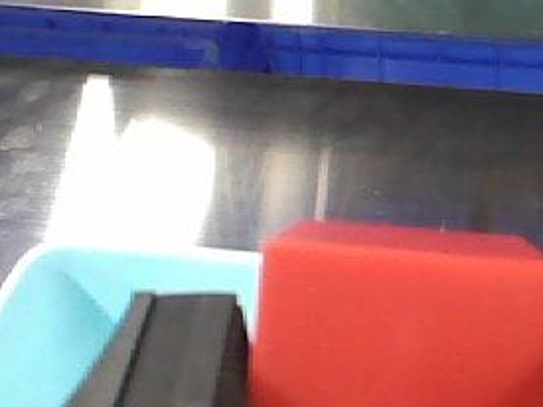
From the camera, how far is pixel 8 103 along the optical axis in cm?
58.4

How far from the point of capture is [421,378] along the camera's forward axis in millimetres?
108

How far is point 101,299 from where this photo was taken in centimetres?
36.0

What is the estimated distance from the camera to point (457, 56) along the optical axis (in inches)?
41.74

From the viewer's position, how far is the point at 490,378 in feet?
0.352

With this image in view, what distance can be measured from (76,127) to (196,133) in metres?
0.068

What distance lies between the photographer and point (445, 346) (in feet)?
0.352

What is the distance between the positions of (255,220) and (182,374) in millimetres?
392

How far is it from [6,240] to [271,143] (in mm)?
139

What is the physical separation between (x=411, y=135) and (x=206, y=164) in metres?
0.111

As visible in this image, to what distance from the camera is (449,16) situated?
19.97 inches

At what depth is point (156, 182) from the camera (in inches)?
20.40

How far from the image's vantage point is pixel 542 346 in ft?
0.348

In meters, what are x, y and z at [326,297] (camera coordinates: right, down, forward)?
(0.006, 0.010, 0.108)

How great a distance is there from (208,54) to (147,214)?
0.616 metres

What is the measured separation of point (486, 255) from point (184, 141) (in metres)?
0.440

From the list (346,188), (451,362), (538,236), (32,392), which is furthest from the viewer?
(346,188)

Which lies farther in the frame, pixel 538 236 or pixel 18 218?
pixel 18 218

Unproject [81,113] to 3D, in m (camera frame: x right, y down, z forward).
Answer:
(-0.107, -0.052, 0.570)

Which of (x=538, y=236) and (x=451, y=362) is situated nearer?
(x=451, y=362)

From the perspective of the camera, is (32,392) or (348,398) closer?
(348,398)

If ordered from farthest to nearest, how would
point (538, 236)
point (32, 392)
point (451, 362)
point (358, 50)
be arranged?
1. point (358, 50)
2. point (538, 236)
3. point (32, 392)
4. point (451, 362)

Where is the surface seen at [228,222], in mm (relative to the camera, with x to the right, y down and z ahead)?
(-21, 9, 491)
